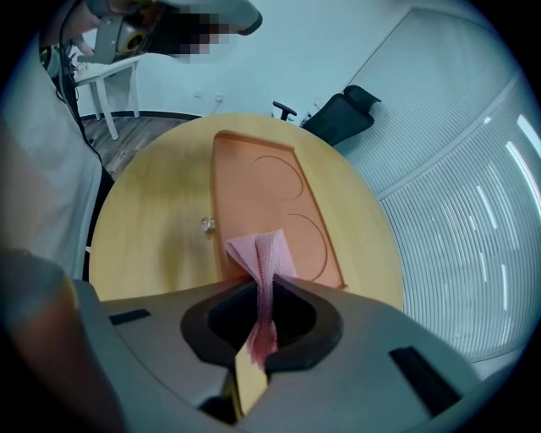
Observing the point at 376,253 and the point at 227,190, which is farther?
the point at 376,253

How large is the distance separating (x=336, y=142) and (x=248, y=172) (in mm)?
1006

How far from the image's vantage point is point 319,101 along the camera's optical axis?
117.5 cm

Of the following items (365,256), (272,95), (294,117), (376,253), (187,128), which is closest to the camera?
(187,128)

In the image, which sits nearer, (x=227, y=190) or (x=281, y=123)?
(x=227, y=190)

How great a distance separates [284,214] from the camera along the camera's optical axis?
6.27 inches

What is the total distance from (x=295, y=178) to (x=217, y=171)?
120 millimetres

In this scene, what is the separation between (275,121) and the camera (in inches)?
17.66

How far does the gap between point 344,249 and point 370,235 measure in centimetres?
19.3

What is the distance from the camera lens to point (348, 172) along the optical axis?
20.78 inches

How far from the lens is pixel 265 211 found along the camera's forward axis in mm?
149

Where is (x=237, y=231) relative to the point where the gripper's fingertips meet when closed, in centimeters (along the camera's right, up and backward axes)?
(-2.5, 3.6, -1.8)

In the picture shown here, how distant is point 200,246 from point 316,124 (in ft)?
4.311

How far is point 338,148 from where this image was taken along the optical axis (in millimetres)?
1047

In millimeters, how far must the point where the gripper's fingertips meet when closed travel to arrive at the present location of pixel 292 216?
82

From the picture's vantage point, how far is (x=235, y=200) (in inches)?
5.45

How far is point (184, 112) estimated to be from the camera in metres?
1.207

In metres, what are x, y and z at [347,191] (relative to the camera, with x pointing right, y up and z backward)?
(0.290, 0.084, -0.430)

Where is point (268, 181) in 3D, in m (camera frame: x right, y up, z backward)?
(-0.002, 0.045, -0.173)

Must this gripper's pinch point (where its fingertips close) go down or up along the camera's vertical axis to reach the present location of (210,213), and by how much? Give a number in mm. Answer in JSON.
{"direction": "up", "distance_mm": 54}

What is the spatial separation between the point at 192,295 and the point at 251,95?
181.1cm

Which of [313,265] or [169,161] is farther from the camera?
[169,161]

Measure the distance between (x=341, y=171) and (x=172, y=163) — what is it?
0.576 metres

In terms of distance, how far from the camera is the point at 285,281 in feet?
0.291

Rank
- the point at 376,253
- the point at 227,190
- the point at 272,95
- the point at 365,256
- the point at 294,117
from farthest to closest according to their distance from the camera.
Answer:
the point at 294,117 > the point at 272,95 > the point at 376,253 > the point at 365,256 > the point at 227,190

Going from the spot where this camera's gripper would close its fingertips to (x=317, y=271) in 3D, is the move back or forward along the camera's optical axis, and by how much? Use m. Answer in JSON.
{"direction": "forward", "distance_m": 0.037}

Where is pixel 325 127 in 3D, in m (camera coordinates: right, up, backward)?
(0.474, 0.748, -0.929)
